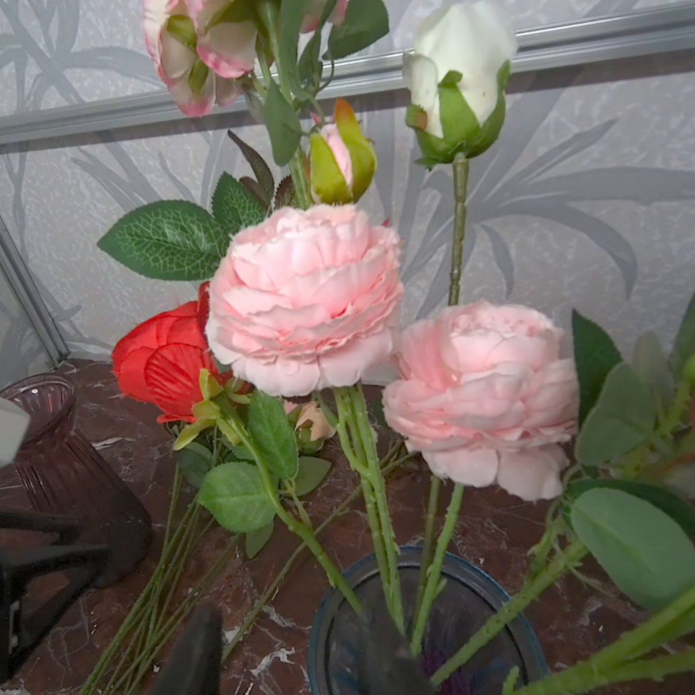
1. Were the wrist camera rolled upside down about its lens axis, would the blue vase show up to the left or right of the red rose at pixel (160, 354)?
left
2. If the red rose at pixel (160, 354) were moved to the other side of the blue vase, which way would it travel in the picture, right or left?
right
